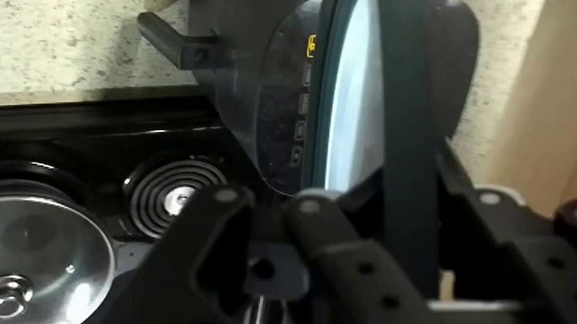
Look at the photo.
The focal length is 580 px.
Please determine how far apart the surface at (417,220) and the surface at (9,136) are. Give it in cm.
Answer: Roughly 73.3 cm in a straight line.
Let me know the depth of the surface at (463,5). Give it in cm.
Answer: I'd estimate 59.6 cm.
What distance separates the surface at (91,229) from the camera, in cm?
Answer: Maybe 78.9 cm.
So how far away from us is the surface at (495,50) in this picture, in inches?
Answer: I'd estimate 26.0 in.
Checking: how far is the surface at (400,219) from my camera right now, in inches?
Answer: Depth: 5.2 in.
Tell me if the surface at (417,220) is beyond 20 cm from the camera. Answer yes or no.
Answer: No
